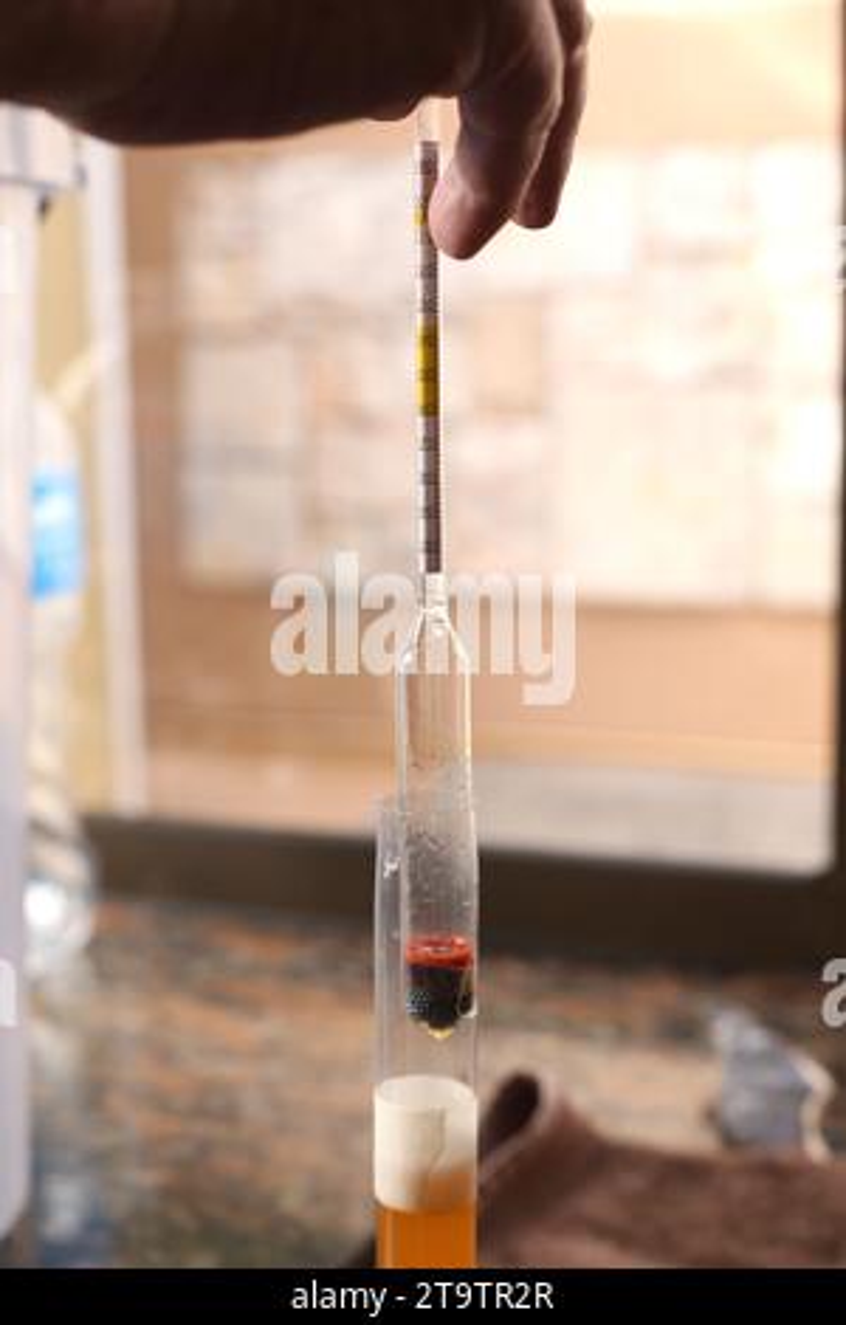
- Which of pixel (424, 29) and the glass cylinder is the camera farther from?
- The glass cylinder
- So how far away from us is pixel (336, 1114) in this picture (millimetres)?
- About 1111 millimetres
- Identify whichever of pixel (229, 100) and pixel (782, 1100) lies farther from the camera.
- Pixel (782, 1100)
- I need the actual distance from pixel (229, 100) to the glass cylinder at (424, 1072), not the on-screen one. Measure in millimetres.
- About 273 millimetres
